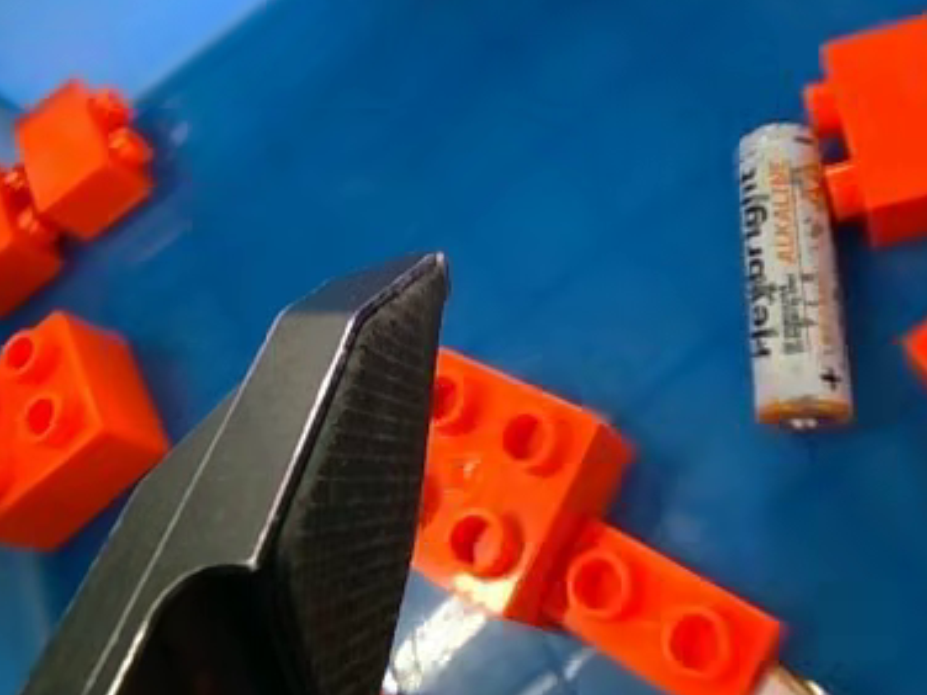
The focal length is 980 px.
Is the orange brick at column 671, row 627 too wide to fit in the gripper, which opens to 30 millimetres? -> No
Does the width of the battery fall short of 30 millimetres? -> Yes
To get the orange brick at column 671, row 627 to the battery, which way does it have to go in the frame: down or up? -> up
